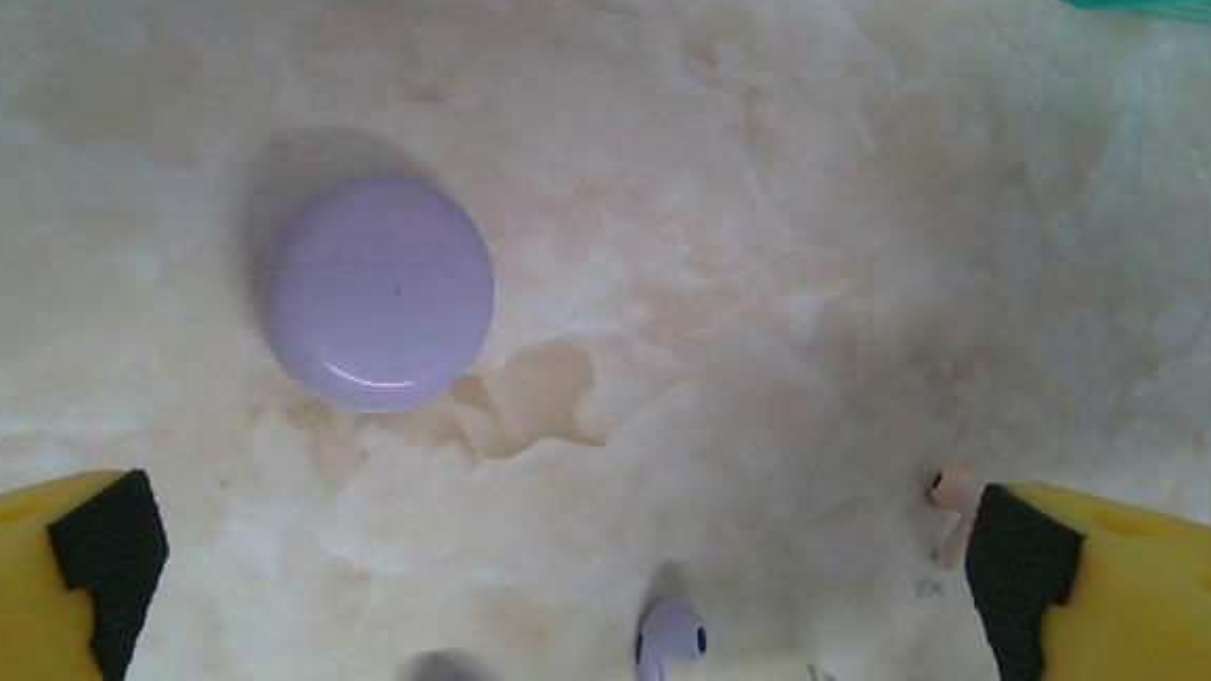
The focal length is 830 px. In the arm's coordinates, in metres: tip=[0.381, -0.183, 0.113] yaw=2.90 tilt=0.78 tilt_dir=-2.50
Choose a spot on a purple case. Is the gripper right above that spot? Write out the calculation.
Purple case: at (376, 292)
Where the gripper would land: (320, 425)
Error right in the image ~ 0.003 m
Error up in the image ~ 0.028 m
Image right, in the arm's axes = (cos(yaw), sin(yaw)) = (cos(2.90), sin(2.90)) = (-0.971, 0.239)
Image up, in the arm's axes = (-sin(yaw), cos(yaw)) = (-0.239, -0.971)
Move = error right * image right + error up * image up = 0.003 * (-0.971, 0.239) + 0.028 * (-0.239, -0.971) = (-0.010, -0.026) m
Target = tip + move = (0.381, -0.183) + (-0.010, -0.026) = (0.371, -0.209) m
Distance to move = sqrt((-0.010)**2 + (-0.026)**2) = 0.028 m
Lined up (within 0.02 m)? 0.028 >= 0.02, so no
